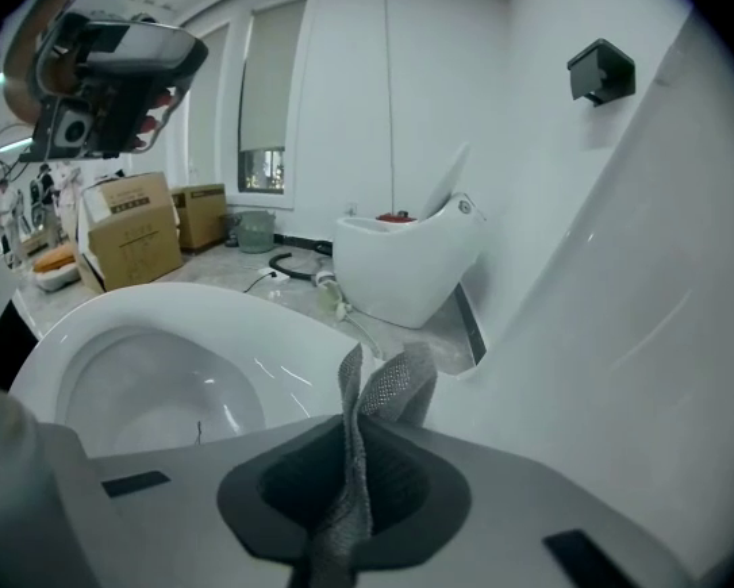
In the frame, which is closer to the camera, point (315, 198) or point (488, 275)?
point (488, 275)

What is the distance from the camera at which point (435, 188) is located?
729 mm

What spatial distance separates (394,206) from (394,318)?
1007 mm

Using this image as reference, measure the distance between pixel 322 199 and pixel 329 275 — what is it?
36.03 inches

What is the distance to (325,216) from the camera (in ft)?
5.694

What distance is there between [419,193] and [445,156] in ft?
1.128

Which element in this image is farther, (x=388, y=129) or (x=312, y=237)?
(x=312, y=237)

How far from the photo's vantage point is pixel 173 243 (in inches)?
43.44

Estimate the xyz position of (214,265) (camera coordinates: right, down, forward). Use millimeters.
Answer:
(-1131, -236, 1302)

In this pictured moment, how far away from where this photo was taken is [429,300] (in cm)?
88.3

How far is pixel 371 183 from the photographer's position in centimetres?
154.9

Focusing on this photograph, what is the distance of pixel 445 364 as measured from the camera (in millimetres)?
836

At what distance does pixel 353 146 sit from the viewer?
1.470m

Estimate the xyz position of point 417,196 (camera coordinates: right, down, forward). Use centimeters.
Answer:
(38.7, -74.8, 150.8)

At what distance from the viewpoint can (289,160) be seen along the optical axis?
5.272ft

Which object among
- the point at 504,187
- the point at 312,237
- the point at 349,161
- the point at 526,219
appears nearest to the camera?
the point at 526,219

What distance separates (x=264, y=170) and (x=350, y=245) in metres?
1.825

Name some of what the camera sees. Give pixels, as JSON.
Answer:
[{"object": "lid", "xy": [615, 318]}, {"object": "grey cloth", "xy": [388, 384]}, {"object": "seat", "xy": [170, 312]}]
